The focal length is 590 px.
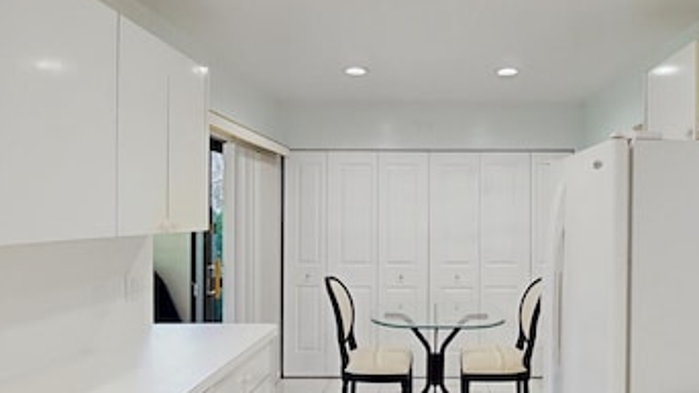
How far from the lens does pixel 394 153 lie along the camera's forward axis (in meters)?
5.13

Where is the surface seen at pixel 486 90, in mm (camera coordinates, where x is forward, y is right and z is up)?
(4472, 1063, 812)

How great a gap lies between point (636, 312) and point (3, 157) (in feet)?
5.69

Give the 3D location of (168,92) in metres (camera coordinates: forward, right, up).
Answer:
(2.38, -0.66, 0.39)

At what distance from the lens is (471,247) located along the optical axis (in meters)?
5.03

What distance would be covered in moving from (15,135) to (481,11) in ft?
6.32

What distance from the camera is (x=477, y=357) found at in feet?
12.2

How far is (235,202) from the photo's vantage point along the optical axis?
14.4 feet

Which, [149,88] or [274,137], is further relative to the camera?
[274,137]

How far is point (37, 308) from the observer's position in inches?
84.1

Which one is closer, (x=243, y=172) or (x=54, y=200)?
(x=54, y=200)

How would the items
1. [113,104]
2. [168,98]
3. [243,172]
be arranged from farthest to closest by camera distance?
[243,172] > [168,98] > [113,104]

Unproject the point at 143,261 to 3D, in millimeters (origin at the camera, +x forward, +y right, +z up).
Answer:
(2788, -890, -294)

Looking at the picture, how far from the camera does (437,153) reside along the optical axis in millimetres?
5075

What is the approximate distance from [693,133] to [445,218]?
10.1ft

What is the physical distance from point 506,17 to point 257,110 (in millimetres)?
2301

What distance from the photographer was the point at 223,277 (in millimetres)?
4301

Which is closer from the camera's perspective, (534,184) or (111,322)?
(111,322)

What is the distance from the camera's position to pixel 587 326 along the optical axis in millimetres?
1911

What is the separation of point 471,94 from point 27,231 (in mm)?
3615

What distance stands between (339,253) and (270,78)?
65.0 inches

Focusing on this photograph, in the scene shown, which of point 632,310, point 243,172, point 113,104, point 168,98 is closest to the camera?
point 632,310

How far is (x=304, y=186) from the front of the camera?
5.22 meters
